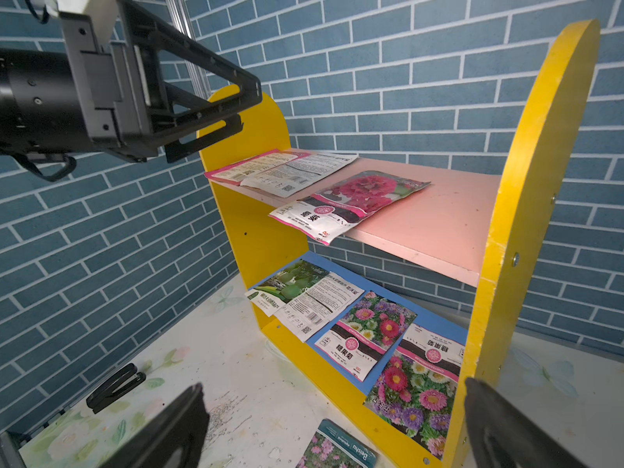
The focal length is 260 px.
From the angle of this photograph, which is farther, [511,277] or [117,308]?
[117,308]

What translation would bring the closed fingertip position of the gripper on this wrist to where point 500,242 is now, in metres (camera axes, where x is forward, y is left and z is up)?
(0.067, -0.114, 0.048)

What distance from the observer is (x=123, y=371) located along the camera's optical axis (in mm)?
636

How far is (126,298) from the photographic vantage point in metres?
0.763

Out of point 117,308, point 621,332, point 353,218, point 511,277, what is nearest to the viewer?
point 511,277

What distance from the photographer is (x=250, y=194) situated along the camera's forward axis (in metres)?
0.419

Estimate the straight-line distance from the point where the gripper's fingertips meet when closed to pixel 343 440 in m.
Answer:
0.481

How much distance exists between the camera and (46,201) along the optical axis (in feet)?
1.998

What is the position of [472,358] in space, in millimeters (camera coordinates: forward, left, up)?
(210, -136, -98)

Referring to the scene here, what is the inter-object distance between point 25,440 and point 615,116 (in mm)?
1269

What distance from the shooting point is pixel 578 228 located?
0.458m

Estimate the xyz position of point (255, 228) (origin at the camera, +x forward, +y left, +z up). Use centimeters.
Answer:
(62.0, 12.7, 1.0)

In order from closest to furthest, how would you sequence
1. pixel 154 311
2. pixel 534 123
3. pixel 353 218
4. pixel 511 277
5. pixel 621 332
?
pixel 534 123
pixel 511 277
pixel 353 218
pixel 621 332
pixel 154 311

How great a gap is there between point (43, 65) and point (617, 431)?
2.709ft

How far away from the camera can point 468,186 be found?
31.2cm

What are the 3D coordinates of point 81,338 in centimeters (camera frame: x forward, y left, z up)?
(69.5, 57.9, -24.7)

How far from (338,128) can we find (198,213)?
0.529m

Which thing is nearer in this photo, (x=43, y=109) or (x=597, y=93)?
(x=43, y=109)

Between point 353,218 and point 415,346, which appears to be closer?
point 353,218

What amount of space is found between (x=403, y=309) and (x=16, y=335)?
82.4 cm

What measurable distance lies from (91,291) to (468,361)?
2.755 ft

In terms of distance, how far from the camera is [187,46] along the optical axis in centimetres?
18.2

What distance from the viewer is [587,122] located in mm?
400

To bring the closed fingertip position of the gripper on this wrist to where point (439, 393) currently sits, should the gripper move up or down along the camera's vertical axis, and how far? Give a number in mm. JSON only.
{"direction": "down", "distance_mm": 166}

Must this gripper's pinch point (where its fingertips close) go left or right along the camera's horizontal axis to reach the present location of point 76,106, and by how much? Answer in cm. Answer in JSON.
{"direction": "left", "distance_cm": 15.6}

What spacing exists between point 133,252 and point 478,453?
34.34 inches

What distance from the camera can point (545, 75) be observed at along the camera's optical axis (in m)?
0.137
